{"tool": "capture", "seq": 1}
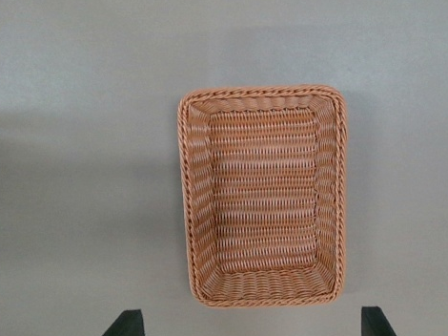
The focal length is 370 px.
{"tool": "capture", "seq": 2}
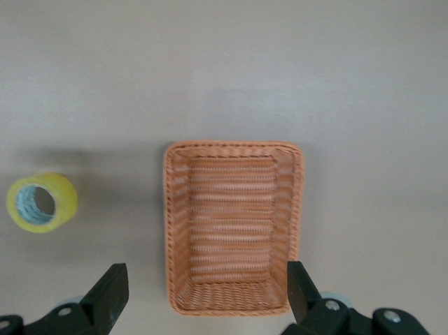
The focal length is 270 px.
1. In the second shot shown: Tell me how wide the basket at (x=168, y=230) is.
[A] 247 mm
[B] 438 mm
A
